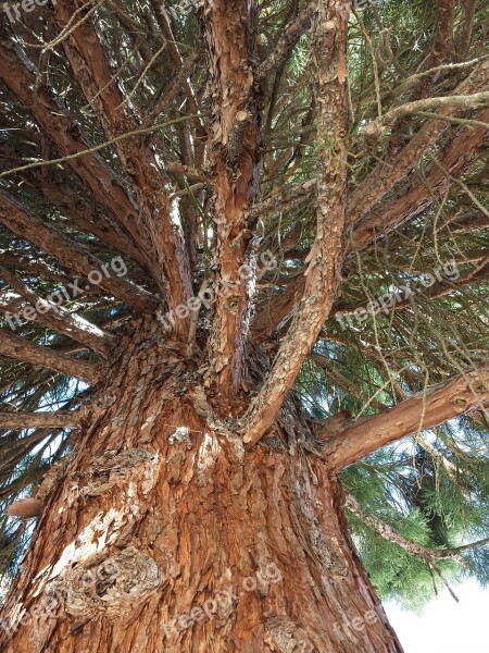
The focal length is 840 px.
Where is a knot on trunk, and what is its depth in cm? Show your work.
Position in the image: (110, 584)
Endpoints: (64, 598), (159, 569)
Apparent size = sqrt((159 - 64)^2 + (598 - 569)^2) = 99 px
True size: about 24.0 cm
Depth = focal length * true size / apparent size = 840 * 24.0 / 99 = 203.6 cm
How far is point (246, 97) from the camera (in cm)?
215.1
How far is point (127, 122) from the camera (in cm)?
255.7
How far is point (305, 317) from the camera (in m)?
2.211
